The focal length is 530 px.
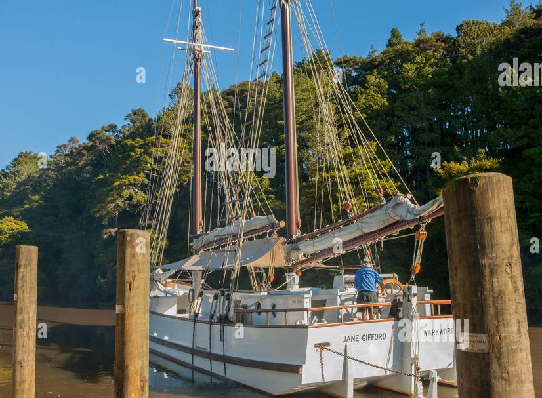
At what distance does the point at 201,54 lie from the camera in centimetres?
2859

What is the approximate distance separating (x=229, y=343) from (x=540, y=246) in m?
18.6

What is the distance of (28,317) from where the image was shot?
8978 mm

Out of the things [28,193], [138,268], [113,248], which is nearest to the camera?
[138,268]

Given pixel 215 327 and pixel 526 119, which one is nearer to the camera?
pixel 215 327

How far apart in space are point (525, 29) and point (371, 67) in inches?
499

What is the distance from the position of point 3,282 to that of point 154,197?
2776 cm

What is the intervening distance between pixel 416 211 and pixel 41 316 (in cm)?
3586

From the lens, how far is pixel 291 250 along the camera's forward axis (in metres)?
16.3

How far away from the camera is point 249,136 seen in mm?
45334

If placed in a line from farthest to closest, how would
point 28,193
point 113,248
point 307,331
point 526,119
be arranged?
point 28,193 > point 113,248 > point 526,119 > point 307,331

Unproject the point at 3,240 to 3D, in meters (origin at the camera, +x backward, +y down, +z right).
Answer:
(-59.21, 4.75, -30.71)

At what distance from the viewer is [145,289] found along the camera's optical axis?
634 cm

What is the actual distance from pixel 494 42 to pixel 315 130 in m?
12.6

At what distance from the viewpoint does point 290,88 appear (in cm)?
1803

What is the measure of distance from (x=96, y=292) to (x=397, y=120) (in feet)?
105

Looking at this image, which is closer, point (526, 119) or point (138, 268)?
point (138, 268)

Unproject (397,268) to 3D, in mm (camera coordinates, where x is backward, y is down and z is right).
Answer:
(-31267, 4025, 7319)

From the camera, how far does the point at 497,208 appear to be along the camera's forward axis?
135 inches

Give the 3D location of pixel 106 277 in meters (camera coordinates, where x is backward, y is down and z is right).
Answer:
(-46.88, 7.07, -14.78)

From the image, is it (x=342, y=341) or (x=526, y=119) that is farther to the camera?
(x=526, y=119)

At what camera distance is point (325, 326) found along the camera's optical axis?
1211 cm

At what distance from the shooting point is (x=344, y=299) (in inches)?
575
